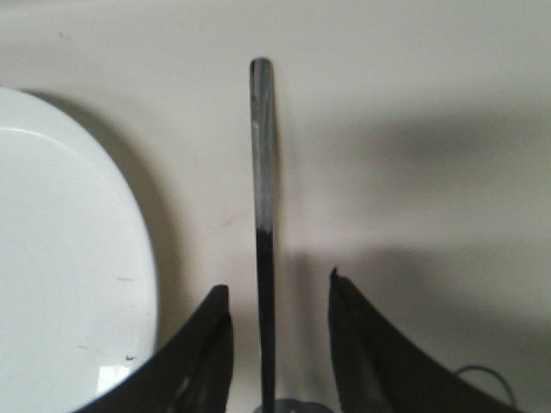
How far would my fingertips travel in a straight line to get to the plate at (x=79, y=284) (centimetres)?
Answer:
9.7 centimetres in a straight line.
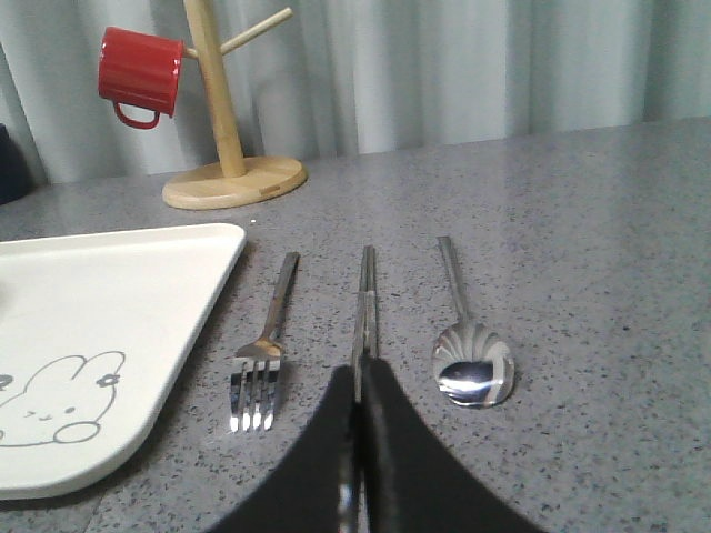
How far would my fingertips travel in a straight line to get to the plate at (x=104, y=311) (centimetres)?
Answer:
28.6 centimetres in a straight line.
